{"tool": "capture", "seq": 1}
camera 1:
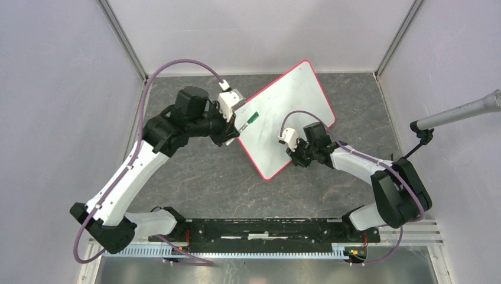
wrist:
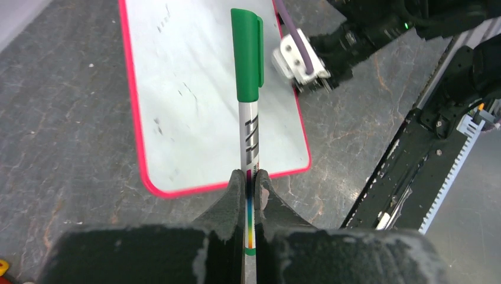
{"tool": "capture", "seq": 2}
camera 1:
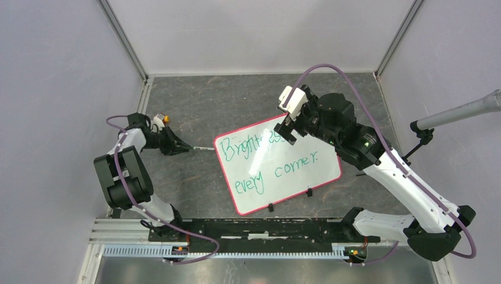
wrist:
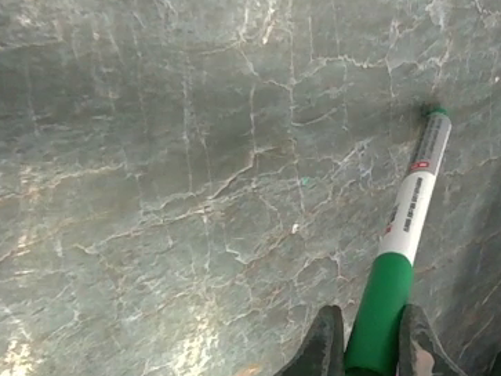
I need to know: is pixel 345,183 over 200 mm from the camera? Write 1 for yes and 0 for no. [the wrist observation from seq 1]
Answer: 1
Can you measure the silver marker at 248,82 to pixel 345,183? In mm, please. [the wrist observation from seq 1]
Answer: 398 mm
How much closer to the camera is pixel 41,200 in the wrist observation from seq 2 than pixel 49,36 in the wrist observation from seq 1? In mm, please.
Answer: 331 mm
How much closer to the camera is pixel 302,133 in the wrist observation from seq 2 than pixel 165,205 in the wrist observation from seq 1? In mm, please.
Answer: 250 mm
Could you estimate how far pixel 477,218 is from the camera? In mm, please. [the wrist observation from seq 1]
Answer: 467 mm
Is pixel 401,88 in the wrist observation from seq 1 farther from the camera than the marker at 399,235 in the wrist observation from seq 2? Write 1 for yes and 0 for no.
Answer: 1
